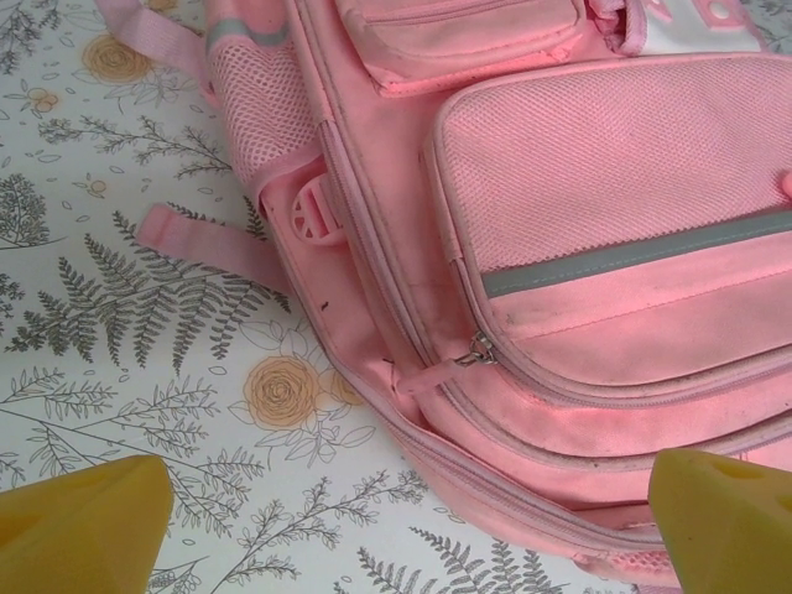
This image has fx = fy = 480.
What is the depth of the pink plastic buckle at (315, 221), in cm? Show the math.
True span ≈ 3.1 cm
Opposite edges: (304, 185), (323, 246)
Span in pixels = √((323 − 304)² + (246 − 185)²) = 64 px
Depth = focal length × true span / span in pixels = 480 × 3.1 / 64 = 23.2 cm
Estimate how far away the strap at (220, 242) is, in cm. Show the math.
True span ≈ 2.5 cm
Opposite edges: (212, 266), (226, 226)
Span in pixels = √((226 − 212)² + (266 − 226)²) = 42 px
Depth = focal length × true span / span in pixels = 480 × 2.5 / 42 = 28.6 cm
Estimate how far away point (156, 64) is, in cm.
31.0
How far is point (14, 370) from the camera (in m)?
0.239
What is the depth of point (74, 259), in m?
0.262
